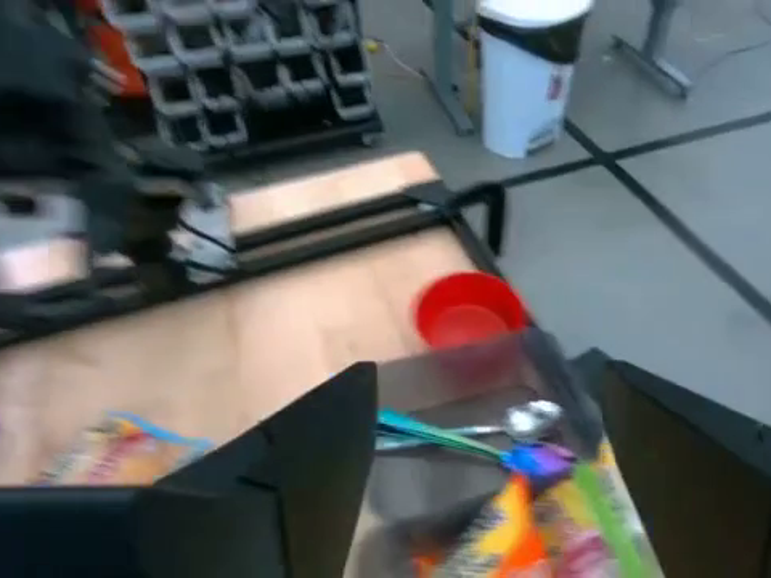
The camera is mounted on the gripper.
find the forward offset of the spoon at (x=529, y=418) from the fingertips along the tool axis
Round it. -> 32cm.
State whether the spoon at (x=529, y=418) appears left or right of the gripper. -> Right.
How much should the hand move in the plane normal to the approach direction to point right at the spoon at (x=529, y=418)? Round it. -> 7cm to the right, 23cm down.
